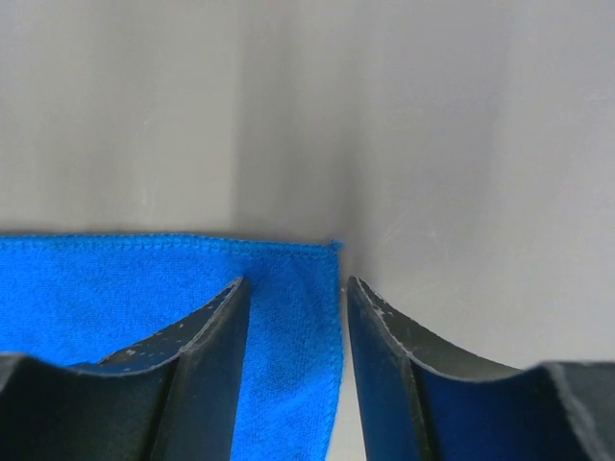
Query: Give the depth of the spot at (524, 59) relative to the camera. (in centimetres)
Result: 13.0 cm or so.
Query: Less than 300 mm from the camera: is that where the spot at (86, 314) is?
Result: yes
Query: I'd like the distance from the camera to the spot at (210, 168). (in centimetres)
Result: Roughly 14.2 cm from the viewpoint.
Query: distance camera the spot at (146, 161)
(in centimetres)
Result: About 14.2 cm from the camera.
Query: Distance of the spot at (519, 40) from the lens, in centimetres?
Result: Looks like 12.9 cm.
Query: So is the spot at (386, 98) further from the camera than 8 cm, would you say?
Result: yes
